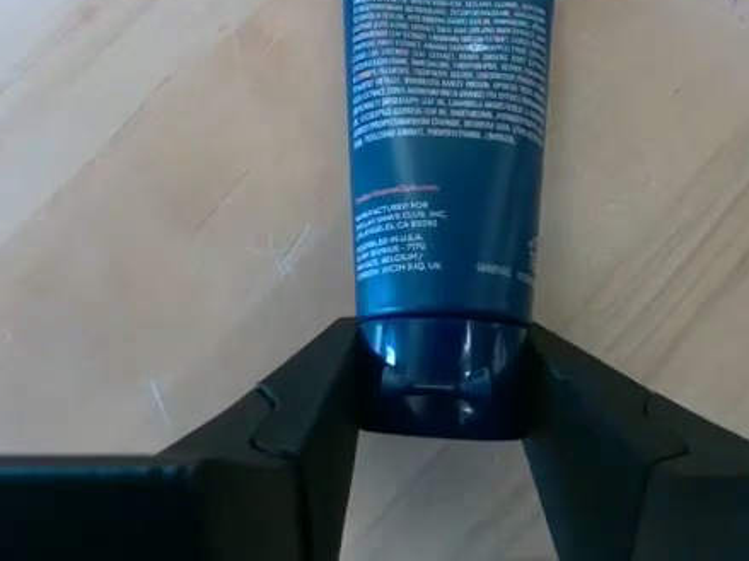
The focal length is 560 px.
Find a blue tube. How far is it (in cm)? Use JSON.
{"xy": [447, 7], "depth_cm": 9.8}
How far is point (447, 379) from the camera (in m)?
0.089
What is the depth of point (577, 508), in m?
0.076
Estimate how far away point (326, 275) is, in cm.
11.0
